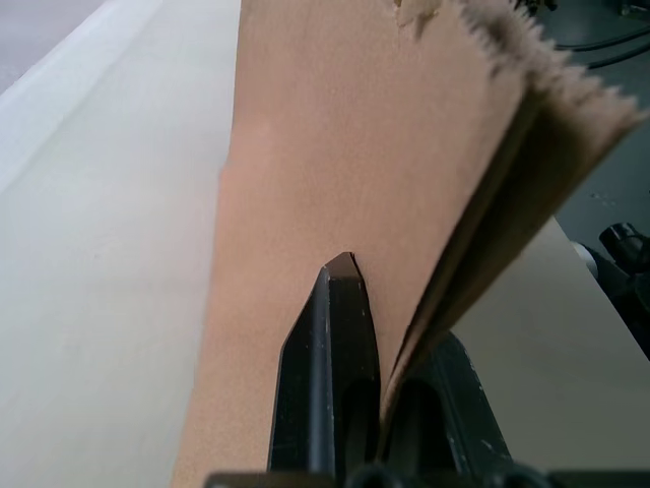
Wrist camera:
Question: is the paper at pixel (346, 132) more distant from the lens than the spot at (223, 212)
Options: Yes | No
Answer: No

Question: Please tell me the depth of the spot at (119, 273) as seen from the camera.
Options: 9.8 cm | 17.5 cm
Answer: 17.5 cm

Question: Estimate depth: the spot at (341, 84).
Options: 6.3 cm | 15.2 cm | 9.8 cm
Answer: 9.8 cm

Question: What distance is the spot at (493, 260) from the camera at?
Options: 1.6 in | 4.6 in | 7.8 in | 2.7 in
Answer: 2.7 in

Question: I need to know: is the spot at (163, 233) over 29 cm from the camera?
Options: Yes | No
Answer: No

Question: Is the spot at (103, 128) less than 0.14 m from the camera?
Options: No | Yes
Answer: No

